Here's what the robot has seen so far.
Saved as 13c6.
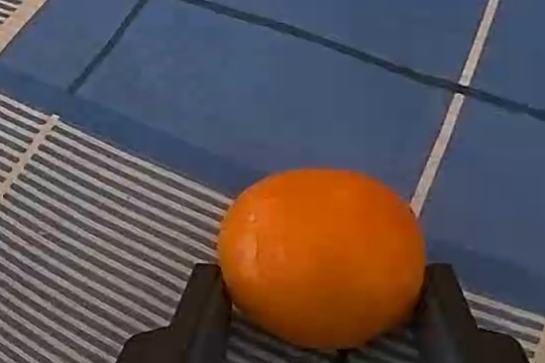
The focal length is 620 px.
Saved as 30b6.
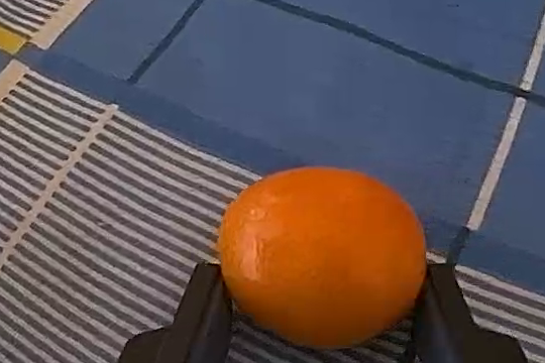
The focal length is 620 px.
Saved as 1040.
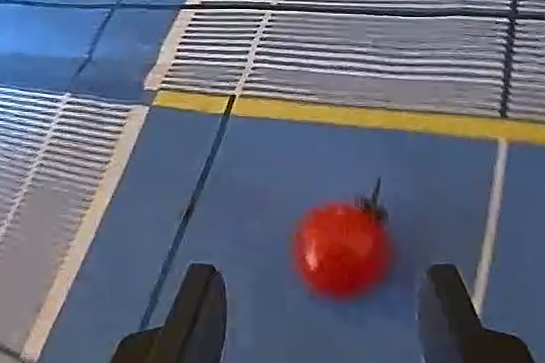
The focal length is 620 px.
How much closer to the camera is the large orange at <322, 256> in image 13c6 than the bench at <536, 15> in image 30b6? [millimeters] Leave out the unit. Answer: 66
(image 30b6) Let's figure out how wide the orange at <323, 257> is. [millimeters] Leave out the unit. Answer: 39
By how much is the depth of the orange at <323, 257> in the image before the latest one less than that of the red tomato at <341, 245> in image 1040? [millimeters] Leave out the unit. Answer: 52
